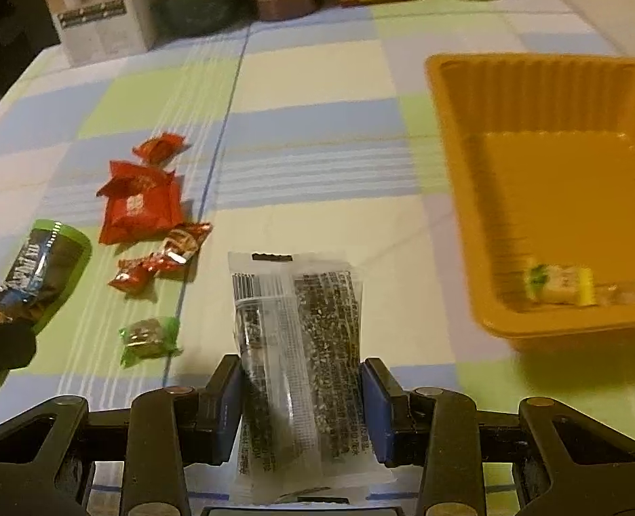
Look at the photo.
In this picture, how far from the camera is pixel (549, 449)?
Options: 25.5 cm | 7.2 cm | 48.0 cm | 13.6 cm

7.2 cm

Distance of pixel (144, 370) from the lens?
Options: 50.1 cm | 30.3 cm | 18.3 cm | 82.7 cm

30.3 cm

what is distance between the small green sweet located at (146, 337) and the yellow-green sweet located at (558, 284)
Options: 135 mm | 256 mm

256 mm

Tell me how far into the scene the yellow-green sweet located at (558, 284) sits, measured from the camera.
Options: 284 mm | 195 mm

284 mm

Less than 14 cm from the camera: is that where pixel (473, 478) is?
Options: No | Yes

Yes

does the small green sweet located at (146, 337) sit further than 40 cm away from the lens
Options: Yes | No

No

